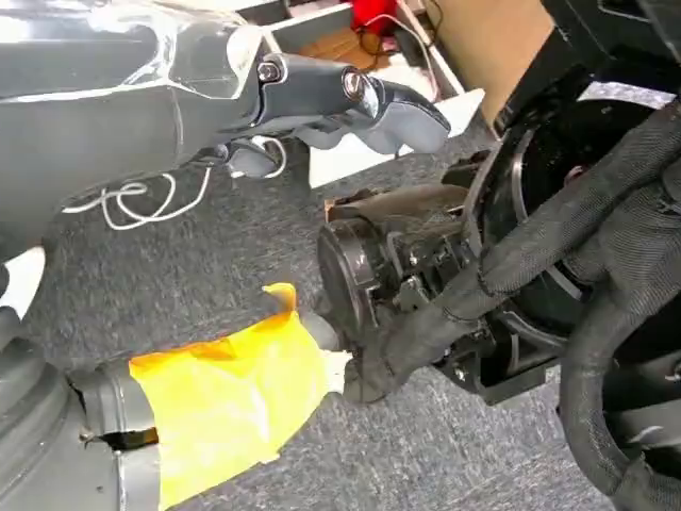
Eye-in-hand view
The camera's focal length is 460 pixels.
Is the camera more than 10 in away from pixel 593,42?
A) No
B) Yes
A) No
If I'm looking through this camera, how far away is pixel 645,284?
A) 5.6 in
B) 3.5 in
A) 5.6 in
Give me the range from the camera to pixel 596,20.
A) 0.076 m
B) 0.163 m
B) 0.163 m
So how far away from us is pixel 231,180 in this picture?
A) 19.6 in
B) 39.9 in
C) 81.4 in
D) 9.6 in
B) 39.9 in
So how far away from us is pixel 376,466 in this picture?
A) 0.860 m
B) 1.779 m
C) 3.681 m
A) 0.860 m
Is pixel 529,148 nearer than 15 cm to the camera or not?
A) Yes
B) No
B) No
